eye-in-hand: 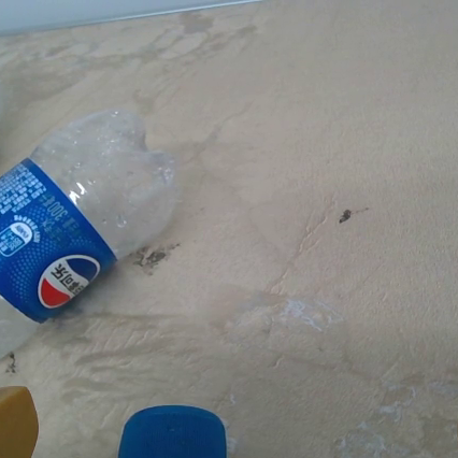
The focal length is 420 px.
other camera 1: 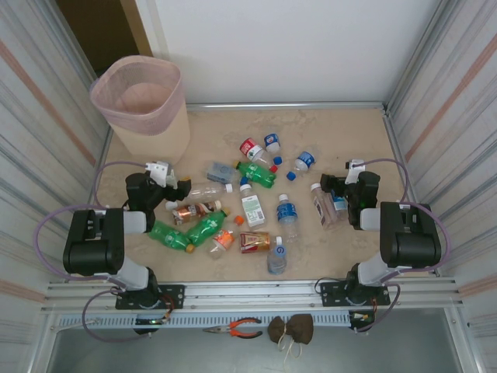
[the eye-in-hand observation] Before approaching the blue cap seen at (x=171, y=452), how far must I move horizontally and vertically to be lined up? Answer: left by 0.020 meters and down by 0.023 meters
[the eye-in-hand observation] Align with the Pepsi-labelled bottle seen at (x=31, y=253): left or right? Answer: left
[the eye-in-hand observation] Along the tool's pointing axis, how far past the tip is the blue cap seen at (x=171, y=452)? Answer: approximately 0.006 meters
